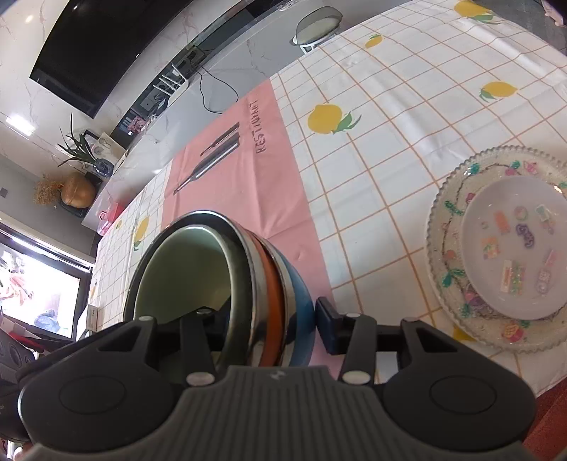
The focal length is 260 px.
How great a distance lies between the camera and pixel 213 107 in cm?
141.3

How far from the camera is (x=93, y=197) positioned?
6.225 ft

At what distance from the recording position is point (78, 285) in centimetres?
213.9

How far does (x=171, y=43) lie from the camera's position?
3.948 feet

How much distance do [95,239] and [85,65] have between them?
1707 mm

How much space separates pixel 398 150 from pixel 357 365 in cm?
21.7

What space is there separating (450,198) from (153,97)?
1.87 m

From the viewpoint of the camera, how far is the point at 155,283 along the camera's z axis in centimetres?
15.4

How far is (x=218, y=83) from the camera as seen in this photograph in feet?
4.22

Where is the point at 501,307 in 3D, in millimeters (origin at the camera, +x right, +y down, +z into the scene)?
(132, 40, 112)

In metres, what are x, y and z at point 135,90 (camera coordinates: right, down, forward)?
(-0.970, -1.006, 1.406)

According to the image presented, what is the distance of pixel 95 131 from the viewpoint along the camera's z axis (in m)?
1.56

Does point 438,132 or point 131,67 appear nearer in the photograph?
point 438,132

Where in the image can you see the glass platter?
(446,198)

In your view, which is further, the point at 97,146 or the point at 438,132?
the point at 97,146

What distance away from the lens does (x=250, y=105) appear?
442 millimetres

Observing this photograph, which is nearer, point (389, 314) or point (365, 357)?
point (365, 357)

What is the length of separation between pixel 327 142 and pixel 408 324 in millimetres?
243
